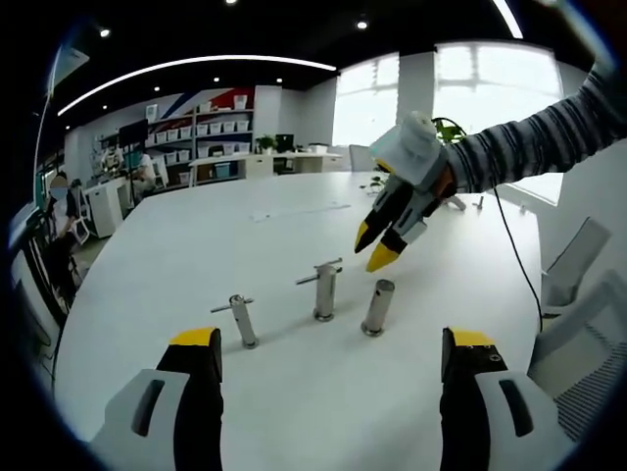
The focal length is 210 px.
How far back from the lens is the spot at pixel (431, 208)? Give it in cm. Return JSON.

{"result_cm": 21.9}

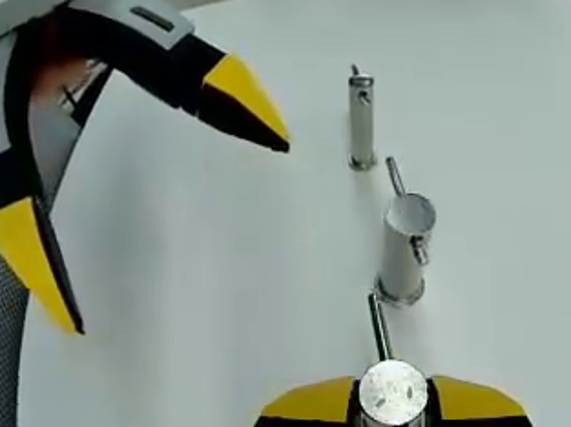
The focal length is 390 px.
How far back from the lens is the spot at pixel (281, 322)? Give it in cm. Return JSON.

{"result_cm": 18.8}

